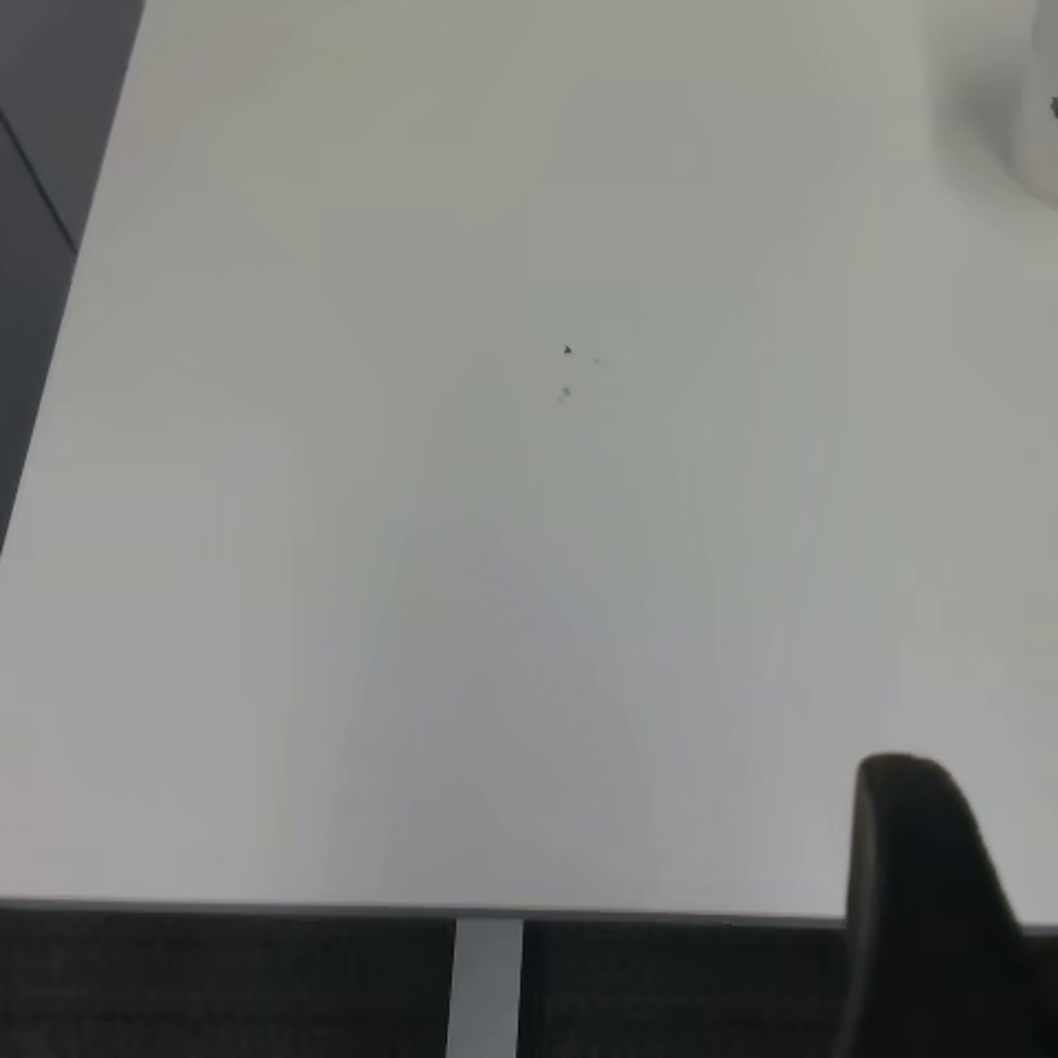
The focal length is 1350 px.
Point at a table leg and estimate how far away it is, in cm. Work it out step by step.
Location: (483, 1008)
Edge pixels: (452, 986), (518, 990)
Size in pixels = sqrt((518 - 452)**2 + (990 - 986)**2) = 66 px
Physical size ~ 5.8 cm
Distance = focal length * physical size / size in pixels = 1350 * 5.8 / 66 = 118.6 cm
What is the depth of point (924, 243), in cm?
59.2
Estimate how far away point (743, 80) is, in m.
0.635
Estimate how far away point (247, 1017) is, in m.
1.210
